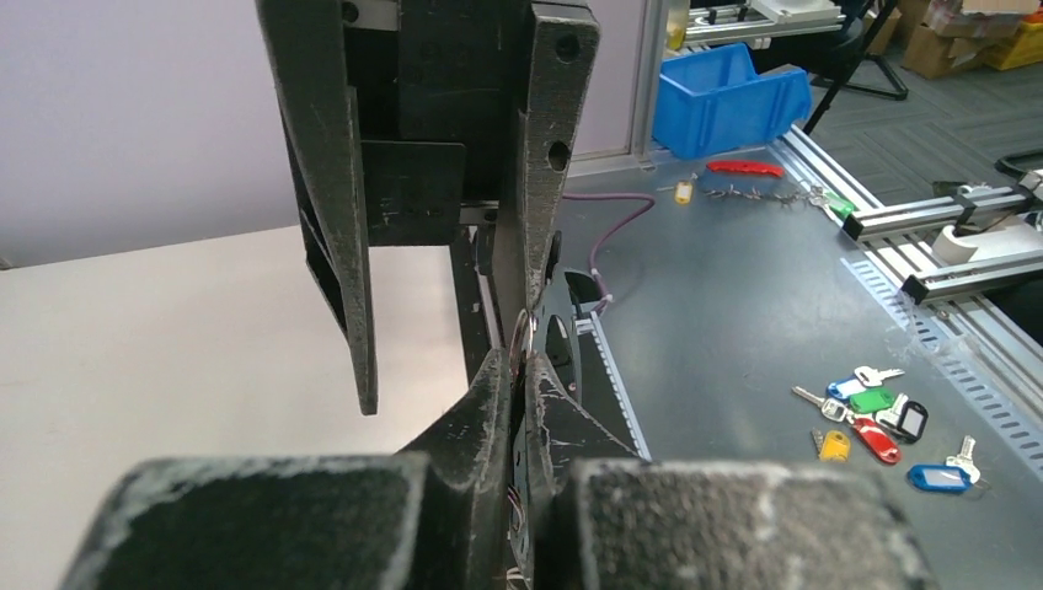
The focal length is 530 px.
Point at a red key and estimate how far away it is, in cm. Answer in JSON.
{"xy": [875, 436], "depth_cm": 50.7}
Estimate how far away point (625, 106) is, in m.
0.83
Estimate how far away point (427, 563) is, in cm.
3.7
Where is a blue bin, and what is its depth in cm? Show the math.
Pixel: (726, 110)
Edge pixels: (656, 113), (807, 80)
Apparent size = √((807 - 656)² + (113 - 80)²) = 155 px
Physical size ≈ 24.0 cm
Depth = focal length × physical size / apparent size = 530 × 24.0 / 155 = 82.1 cm
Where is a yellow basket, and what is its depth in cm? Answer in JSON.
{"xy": [1011, 55], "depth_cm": 269.5}
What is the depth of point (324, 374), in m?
0.60
